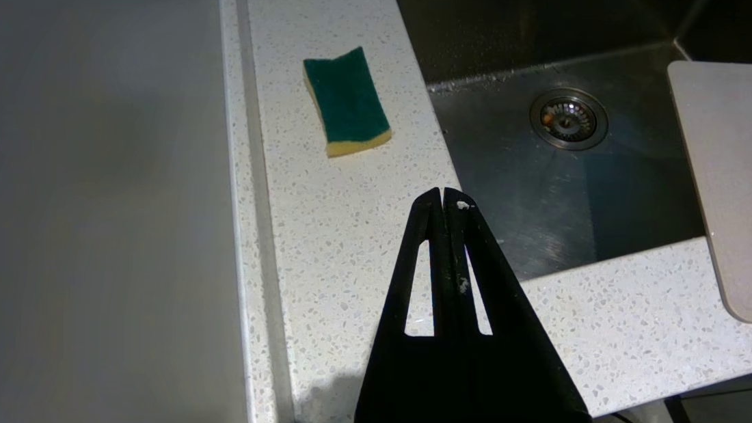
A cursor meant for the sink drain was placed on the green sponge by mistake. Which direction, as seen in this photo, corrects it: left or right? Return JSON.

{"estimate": "right"}

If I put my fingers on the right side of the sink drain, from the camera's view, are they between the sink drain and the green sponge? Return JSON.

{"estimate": "no"}

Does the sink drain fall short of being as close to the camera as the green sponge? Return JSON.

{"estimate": "yes"}

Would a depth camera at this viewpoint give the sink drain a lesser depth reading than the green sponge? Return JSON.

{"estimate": "no"}

